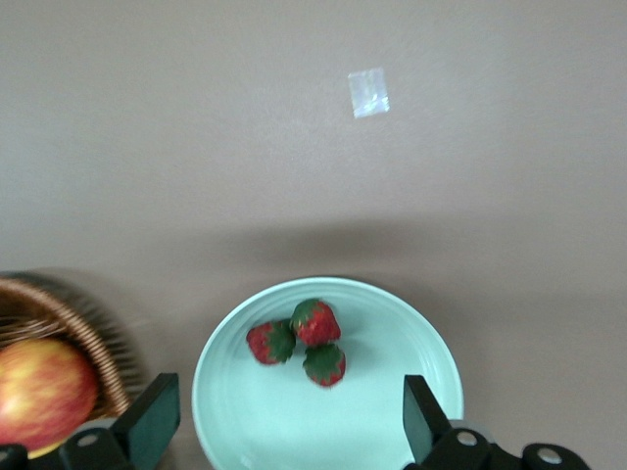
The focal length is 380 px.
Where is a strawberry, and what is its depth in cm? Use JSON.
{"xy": [270, 340], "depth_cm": 26.5}
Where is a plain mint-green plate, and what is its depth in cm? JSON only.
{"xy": [262, 416], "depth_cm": 30.3}
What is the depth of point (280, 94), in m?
0.268
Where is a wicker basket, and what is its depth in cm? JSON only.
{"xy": [40, 307], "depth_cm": 28.0}
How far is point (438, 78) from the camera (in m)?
0.259
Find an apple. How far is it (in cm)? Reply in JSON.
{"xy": [49, 382], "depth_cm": 24.7}
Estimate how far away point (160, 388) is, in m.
0.135
